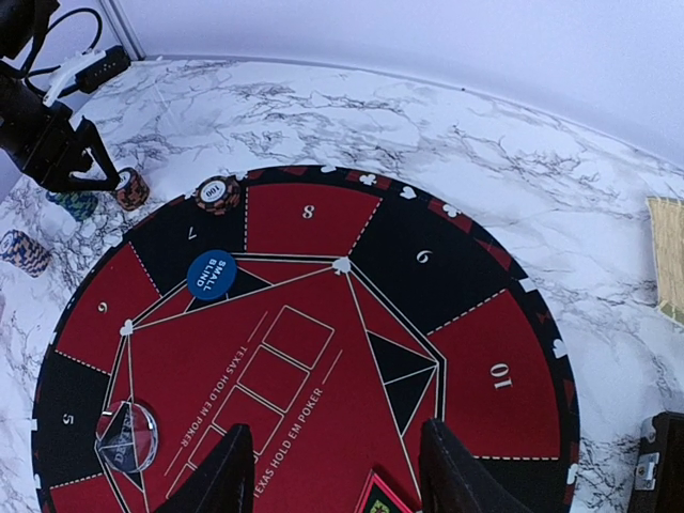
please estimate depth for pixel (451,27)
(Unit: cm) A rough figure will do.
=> Roughly 36 centimetres.
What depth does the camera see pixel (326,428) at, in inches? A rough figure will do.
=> 9 inches from the camera.
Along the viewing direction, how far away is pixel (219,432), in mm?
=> Pixel (219,432) sits about 244 millimetres away.
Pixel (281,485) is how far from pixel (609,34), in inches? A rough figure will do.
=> approx 20 inches
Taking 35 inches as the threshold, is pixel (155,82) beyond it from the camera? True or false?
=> false
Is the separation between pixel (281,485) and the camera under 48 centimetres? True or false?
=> true
